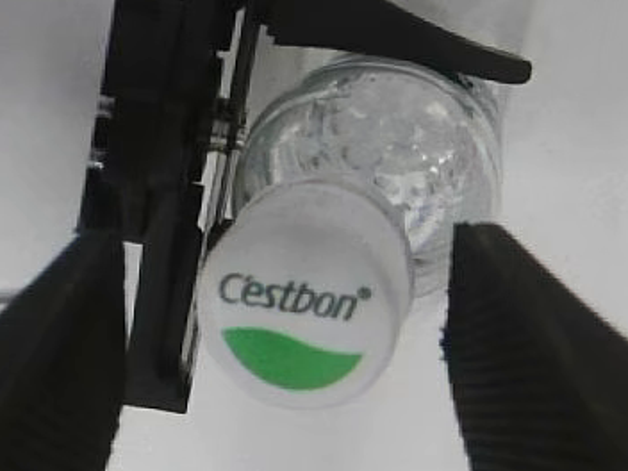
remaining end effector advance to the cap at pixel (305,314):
0.6 centimetres
